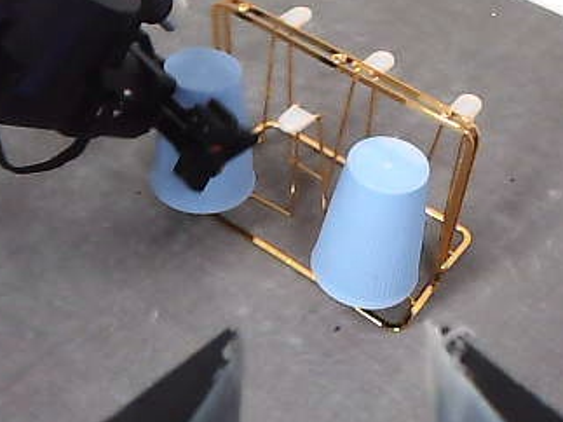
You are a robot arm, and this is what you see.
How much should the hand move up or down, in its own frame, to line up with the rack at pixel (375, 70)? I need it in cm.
down by 4.5
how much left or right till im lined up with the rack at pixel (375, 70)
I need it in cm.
right by 1.9
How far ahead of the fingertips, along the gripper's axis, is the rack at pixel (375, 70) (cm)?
42.9
